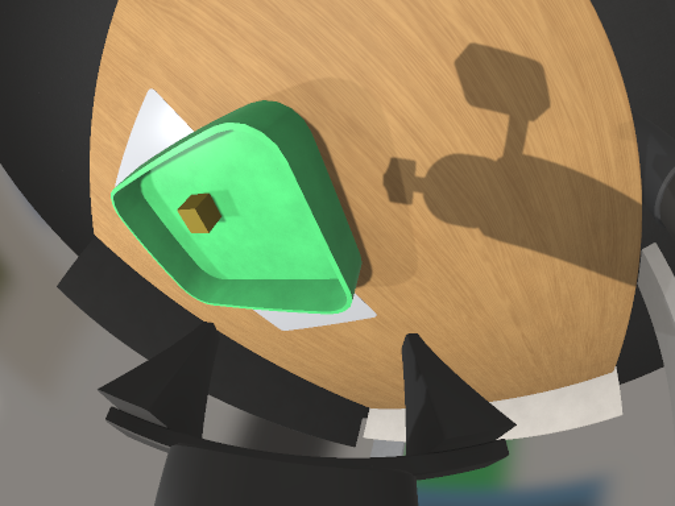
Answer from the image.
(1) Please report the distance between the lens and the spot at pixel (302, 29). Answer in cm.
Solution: 15.0
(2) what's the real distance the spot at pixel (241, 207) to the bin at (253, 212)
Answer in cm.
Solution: 1.6
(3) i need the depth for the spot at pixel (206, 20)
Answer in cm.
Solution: 14.7
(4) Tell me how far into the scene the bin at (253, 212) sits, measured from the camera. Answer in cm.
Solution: 30.0
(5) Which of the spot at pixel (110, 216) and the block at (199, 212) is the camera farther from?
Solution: spot at pixel (110, 216)
